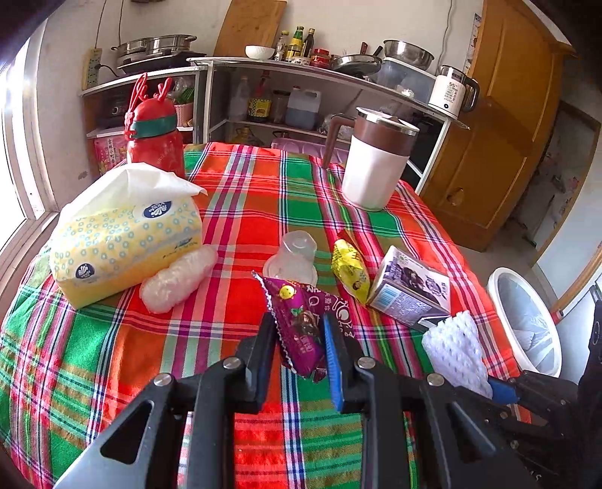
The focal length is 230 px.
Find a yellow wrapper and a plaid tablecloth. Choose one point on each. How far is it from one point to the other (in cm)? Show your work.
Yellow wrapper: at (349, 269), depth ≈ 17.7 cm
Plaid tablecloth: at (240, 196), depth ≈ 27.7 cm
Offset across the image ≈ 14.1 cm
Depth offset = 27.7 - 17.7 = 10.0 cm
Distance = √(offset across the image² + depth offset²) = √(14.1² + 10.0²) = 17.3 cm
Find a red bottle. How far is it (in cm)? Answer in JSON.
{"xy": [154, 138], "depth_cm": 20.2}
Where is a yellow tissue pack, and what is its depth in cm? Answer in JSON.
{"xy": [124, 233], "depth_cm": 13.1}
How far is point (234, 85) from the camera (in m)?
0.887
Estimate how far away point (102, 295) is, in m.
0.135
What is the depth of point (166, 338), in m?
0.140
